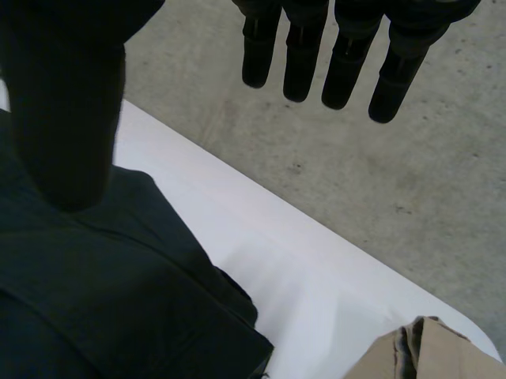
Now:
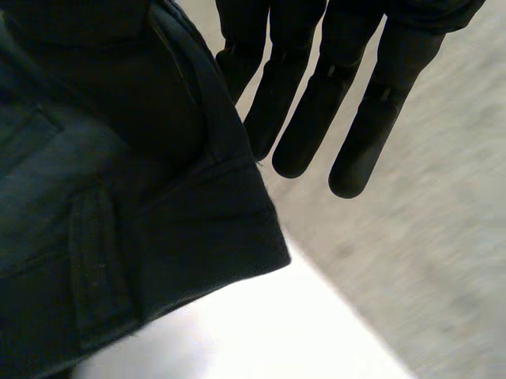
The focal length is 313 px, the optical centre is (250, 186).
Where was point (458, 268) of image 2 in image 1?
[401, 149]
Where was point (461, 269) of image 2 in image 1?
[403, 150]
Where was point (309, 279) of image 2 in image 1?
[273, 200]
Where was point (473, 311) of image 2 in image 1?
[421, 184]
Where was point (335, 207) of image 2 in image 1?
[281, 127]
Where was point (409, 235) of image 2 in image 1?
[352, 133]
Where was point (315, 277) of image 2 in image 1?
[279, 197]
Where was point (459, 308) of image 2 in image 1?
[409, 185]
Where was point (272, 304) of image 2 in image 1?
[239, 225]
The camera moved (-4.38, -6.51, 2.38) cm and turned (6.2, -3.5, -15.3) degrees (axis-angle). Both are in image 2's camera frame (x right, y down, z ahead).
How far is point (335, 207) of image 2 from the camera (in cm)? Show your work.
In image 1: (281, 127)
Lens distortion: small
Without the rotation = (281, 127) rotated by (-6.2, 3.5, 15.3) degrees = (310, 173)
Disparity in y = 173 - 207 = -34 px
Pixels from centre = 173 - 186 = -13 px
Depth = (focal length * move down - pixels from centre * move ahead) / disparity = (313 * (-6.51) - (-13) * 2.38) / (-34) = (-2037.63 - (-30.94)) / (-34) = -2006.69 / (-34) = 59.0 cm
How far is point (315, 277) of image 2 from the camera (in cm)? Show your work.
In image 1: (279, 197)
Lens distortion: small
Without the rotation = (279, 197) rotated by (-6.2, 3.5, 15.3) degrees = (290, 241)
Disparity in y = 241 - 277 = -36 px
Pixels from centre = 241 - 186 = 55 px
Depth = (focal length * move down - pixels from centre * move ahead) / disparity = (313 * (-6.51) - 55 * 2.38) / (-36) = (-2037.63 - 130.9) / (-36) = -2168.53 / (-36) = 60.2 cm
